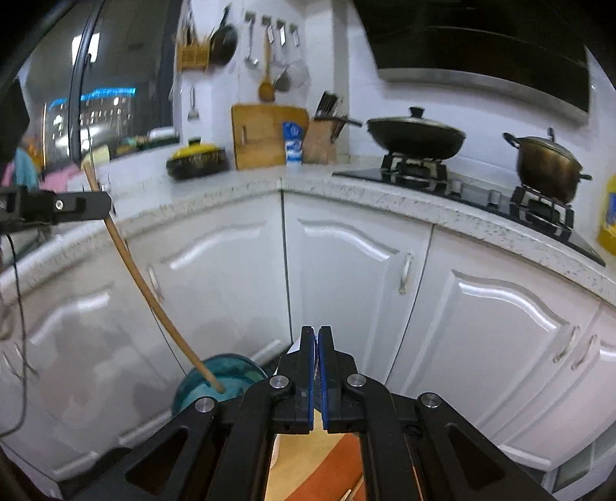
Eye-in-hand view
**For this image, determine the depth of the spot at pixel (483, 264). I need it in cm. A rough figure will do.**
38

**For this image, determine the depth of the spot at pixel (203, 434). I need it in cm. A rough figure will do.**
5

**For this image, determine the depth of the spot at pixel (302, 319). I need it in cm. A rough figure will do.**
91

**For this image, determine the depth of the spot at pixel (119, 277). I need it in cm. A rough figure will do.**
41

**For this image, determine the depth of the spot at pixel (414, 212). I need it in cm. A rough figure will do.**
43

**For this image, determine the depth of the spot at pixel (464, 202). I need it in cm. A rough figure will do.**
40

